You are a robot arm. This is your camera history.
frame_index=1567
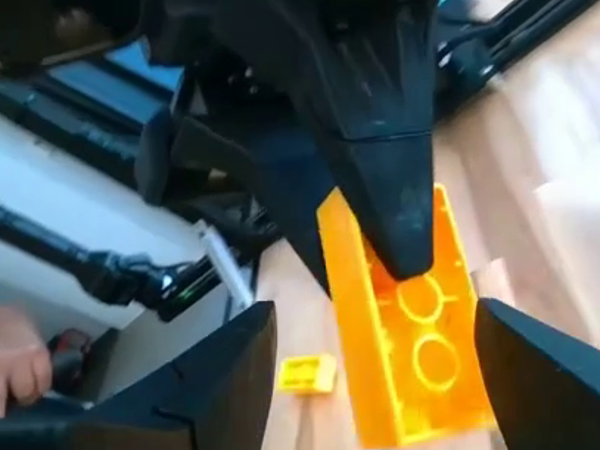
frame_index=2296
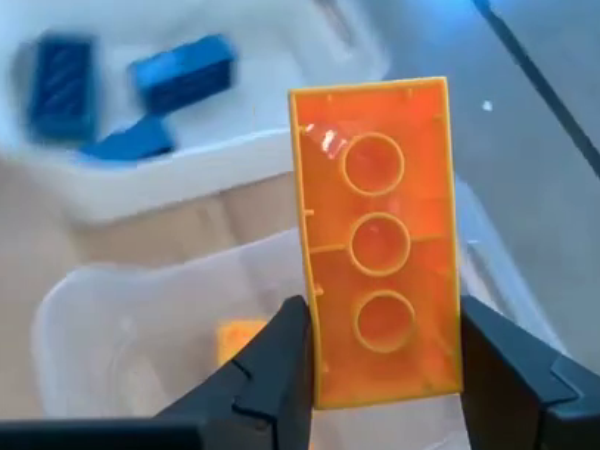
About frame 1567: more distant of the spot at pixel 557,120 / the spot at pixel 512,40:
The spot at pixel 512,40
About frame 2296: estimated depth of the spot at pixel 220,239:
11.5 inches
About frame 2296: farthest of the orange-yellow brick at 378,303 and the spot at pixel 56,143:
The spot at pixel 56,143
